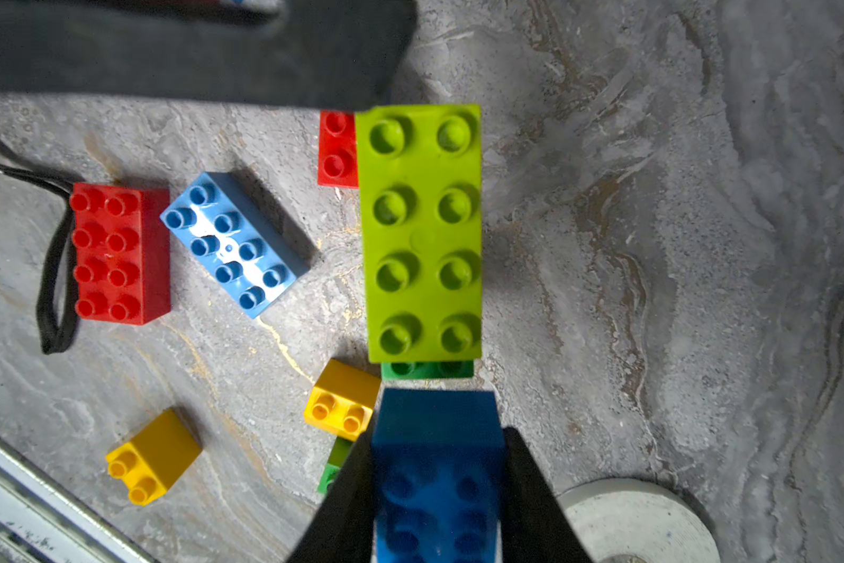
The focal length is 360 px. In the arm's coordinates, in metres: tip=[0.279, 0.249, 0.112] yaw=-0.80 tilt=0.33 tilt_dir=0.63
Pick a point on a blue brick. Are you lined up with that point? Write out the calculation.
Blue brick: pixel (436, 452)
Going straight down, the gripper lands at: (440, 454)
Offset right in the picture ≈ -0.002 m
Offset up in the picture ≈ 0.008 m
Picture right, in the arm's axes = (cos(yaw), sin(yaw)) = (cos(-0.80), sin(-0.80)) = (0.697, -0.717)
Picture up, in the arm's axes = (-sin(yaw), cos(yaw)) = (0.717, 0.697)
Move = offset right × picture right + offset up × picture up = -0.002 × (0.697, -0.717) + 0.008 × (0.717, 0.697) = (0.004, 0.007) m
Goal = tip + move = (0.279, 0.249) + (0.004, 0.007) = (0.283, 0.256) m
Length of the move = √(0.004² + 0.007²) = 0.008 m
Lined up (within 0.02 m)? 0.008 < 0.02, so yes
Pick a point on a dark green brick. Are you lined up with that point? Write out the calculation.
Dark green brick: pixel (426, 369)
Going straight down, the gripper lands at: (440, 454)
Offset right in the picture ≈ -0.003 m
Offset up in the picture ≈ 0.014 m
Picture right, in the arm's axes = (cos(yaw), sin(yaw)) = (cos(-0.80), sin(-0.80)) = (0.697, -0.717)
Picture up, in the arm's axes = (-sin(yaw), cos(yaw)) = (0.717, 0.697)
Move = offset right × picture right + offset up × picture up = -0.003 × (0.697, -0.717) + 0.014 × (0.717, 0.697) = (0.008, 0.012) m
Goal = tip + move = (0.279, 0.249) + (0.008, 0.012) = (0.287, 0.261) m
Length of the move = √(0.008² + 0.012²) = 0.014 m
Lined up (within 0.02 m)? 0.014 < 0.02, so yes
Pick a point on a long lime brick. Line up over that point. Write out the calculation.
Long lime brick: pixel (420, 232)
Going straight down, the gripper lands at: (440, 454)
Offset right in the picture ≈ -0.005 m
Offset up in the picture ≈ 0.055 m
Picture right, in the arm's axes = (cos(yaw), sin(yaw)) = (cos(-0.80), sin(-0.80)) = (0.697, -0.717)
Picture up, in the arm's axes = (-sin(yaw), cos(yaw)) = (0.717, 0.697)
Move = offset right × picture right + offset up × picture up = -0.005 × (0.697, -0.717) + 0.055 × (0.717, 0.697) = (0.036, 0.042) m
Goal = tip + move = (0.279, 0.249) + (0.036, 0.042) = (0.315, 0.291) m
Length of the move = √(0.036² + 0.042²) = 0.055 m
Lined up before moving (within 0.02 m)? 0.055 ≥ 0.02, so no
